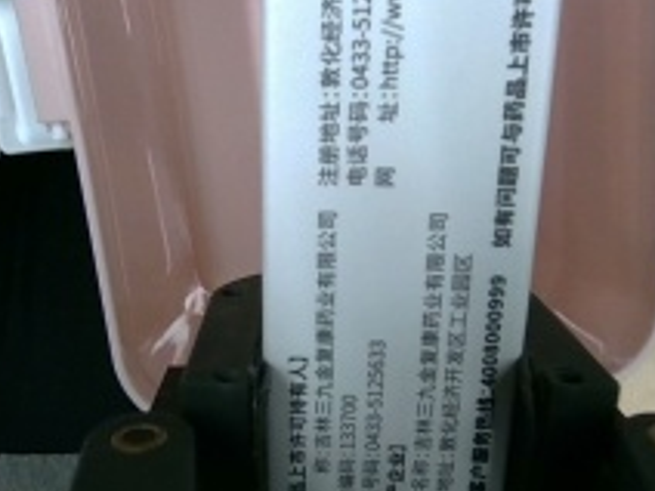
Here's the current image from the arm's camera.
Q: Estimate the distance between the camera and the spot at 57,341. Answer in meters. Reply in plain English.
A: Maybe 0.395 m.
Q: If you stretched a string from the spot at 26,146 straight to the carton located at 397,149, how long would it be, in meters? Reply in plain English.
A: Somewhere around 0.157 m.
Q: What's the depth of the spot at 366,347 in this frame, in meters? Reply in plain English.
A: The depth is 0.079 m.
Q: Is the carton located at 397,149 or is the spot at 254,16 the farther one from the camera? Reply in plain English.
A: I think the spot at 254,16.
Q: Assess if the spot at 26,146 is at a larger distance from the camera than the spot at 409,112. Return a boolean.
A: true
